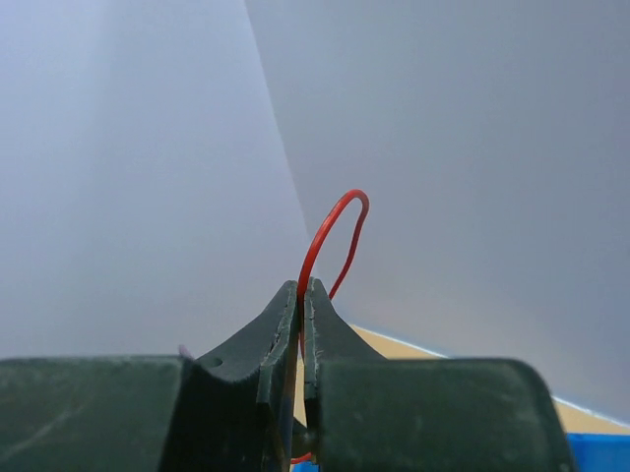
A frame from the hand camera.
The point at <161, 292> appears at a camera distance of 72.0 cm.
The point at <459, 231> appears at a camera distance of 69.8 cm.
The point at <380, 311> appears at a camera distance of 95.0 cm.
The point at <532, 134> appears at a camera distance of 54.5 cm.
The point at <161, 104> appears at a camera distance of 67.1 cm.
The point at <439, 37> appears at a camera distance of 57.3 cm.
